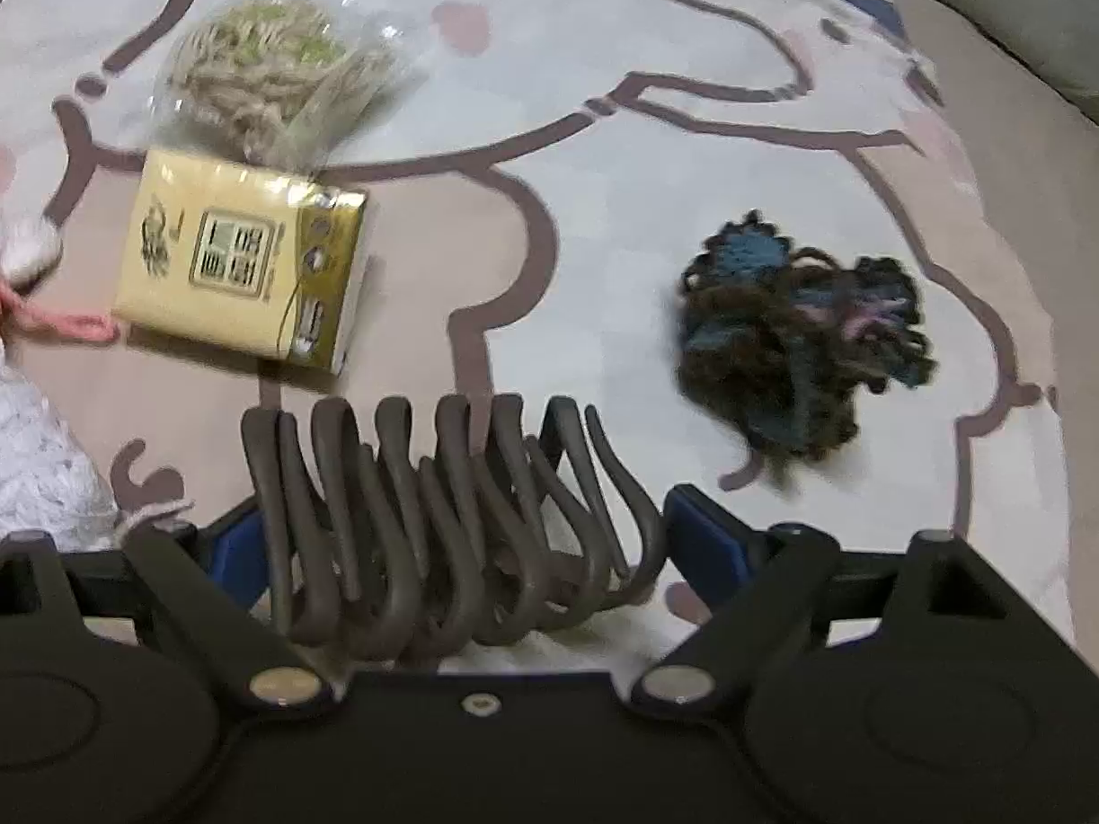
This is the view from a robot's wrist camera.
Distance from the cartoon-print cloth at pixel (624, 92) to the yellow box at pixel (240, 258)?
=> about 202 mm
Is the yellow box at pixel (240, 258) more than 90 mm wide, edge to edge? Reply YES or NO.
=> NO
which is deeper the cartoon-print cloth at pixel (624, 92) or the yellow box at pixel (240, 258)
=> the cartoon-print cloth
